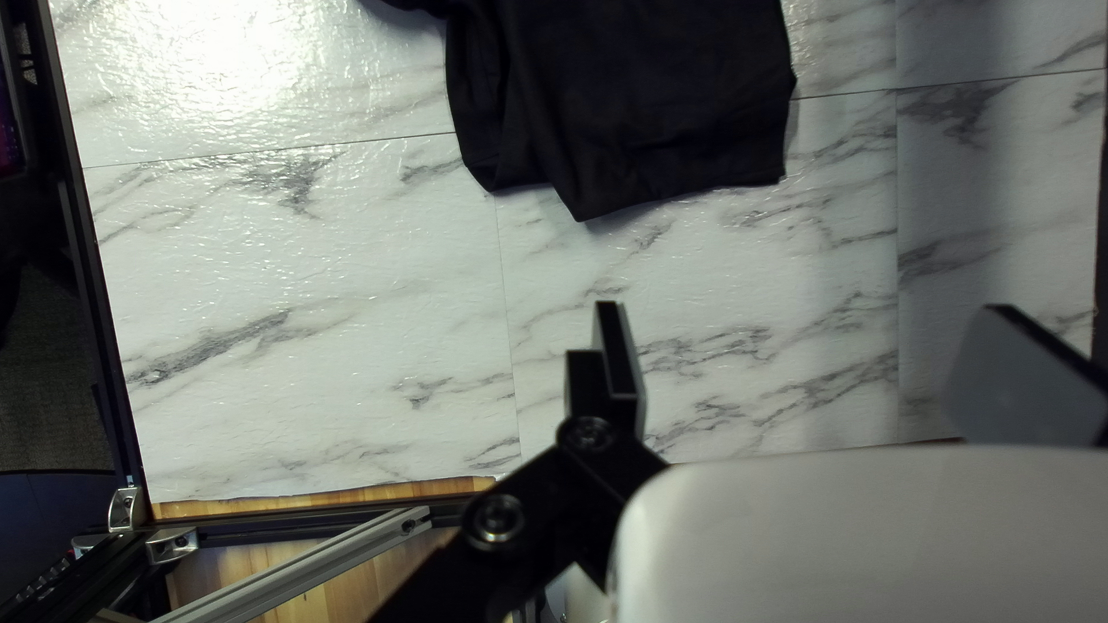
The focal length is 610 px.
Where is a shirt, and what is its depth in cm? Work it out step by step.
Location: (646, 104)
Endpoints: (450, 110), (788, 110)
Span in pixels = 788 - 450 = 338 px
Actual span ≈ 24.8 cm
Depth = focal length * actual span / span in pixels = 610 * 24.8 / 338 = 44.8 cm
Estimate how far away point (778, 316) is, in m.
0.478
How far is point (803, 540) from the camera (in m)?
0.068
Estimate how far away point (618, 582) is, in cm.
7.1
